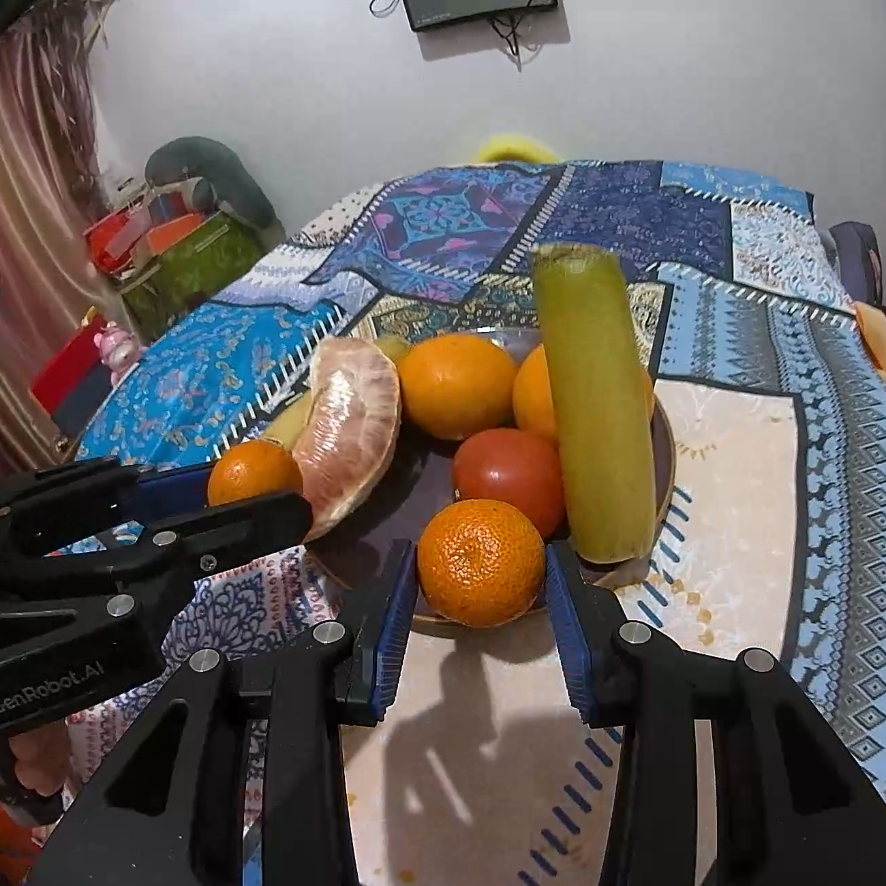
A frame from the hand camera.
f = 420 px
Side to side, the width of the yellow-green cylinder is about 3.1 cm.
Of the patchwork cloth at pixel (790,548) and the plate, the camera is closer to the patchwork cloth.
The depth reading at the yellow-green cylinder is 13.1 cm.
